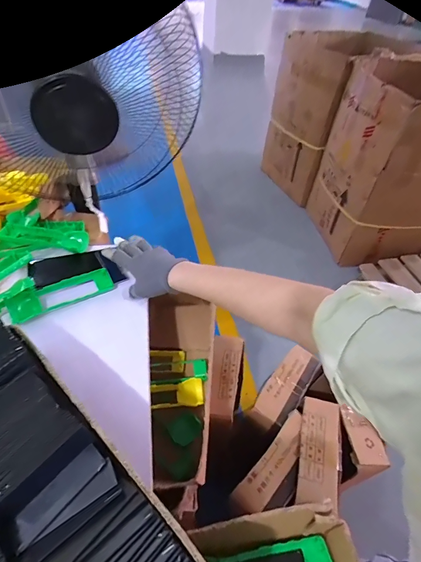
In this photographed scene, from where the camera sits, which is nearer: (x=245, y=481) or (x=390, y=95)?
(x=245, y=481)

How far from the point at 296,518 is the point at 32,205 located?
2.296ft

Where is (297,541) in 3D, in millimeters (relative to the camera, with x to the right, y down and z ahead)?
(101, 301, 381)

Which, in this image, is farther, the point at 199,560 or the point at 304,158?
the point at 304,158

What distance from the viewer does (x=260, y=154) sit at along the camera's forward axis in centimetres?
191.7

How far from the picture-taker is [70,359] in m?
0.488

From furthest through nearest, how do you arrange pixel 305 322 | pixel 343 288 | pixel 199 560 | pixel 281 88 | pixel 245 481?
pixel 281 88
pixel 245 481
pixel 305 322
pixel 343 288
pixel 199 560

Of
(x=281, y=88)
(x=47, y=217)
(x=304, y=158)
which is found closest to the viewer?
(x=47, y=217)

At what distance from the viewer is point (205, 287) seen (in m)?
0.438

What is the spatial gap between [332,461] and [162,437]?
33.2cm

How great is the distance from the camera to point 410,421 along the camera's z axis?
0.226 meters

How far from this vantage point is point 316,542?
376 mm

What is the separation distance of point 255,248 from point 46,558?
60.51 inches

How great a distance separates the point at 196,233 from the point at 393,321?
4.818 ft

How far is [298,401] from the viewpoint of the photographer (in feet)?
2.310

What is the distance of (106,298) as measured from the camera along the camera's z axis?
0.559 meters

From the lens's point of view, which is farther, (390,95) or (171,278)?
(390,95)

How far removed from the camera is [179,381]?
613 millimetres

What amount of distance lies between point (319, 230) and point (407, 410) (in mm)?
1534

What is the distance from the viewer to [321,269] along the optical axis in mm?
1512

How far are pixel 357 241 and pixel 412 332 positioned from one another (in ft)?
4.427

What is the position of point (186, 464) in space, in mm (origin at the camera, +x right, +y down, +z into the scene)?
(-39, 304, 546)

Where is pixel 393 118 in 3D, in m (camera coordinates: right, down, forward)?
(0.602, -0.532, 1.082)
